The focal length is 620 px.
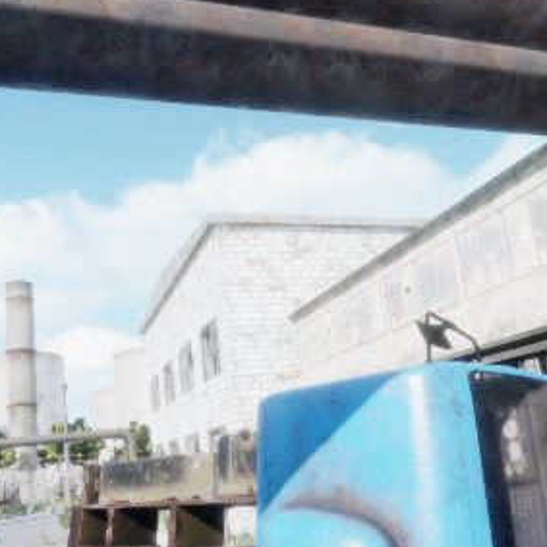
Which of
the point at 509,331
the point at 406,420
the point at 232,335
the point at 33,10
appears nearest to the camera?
the point at 33,10

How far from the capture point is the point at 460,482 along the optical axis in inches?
159

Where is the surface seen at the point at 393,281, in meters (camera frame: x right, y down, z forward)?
(4.01, 0.36, 20.79)

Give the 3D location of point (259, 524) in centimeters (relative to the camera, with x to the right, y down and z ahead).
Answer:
(-11, 204, 481)

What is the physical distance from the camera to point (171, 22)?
3.37 m

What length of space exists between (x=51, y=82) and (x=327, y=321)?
2003 cm

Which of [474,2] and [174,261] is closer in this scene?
[474,2]

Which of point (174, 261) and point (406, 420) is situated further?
point (174, 261)

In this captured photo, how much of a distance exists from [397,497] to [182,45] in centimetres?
312

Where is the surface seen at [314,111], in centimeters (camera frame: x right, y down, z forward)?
(25, -98, 392)

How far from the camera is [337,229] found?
24.3m

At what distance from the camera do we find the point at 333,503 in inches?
173

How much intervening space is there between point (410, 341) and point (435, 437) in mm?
11486

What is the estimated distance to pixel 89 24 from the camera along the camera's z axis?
323 centimetres

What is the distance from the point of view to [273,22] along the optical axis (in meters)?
3.59

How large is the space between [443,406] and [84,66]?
3.08 m

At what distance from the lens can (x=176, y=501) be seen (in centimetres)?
841

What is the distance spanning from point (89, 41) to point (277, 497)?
3442mm

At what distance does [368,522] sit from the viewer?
409 cm

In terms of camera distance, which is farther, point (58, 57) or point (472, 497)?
point (472, 497)

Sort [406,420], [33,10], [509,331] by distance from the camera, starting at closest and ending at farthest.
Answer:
[33,10] → [406,420] → [509,331]

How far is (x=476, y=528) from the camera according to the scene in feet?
12.9

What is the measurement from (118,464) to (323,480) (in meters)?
6.32
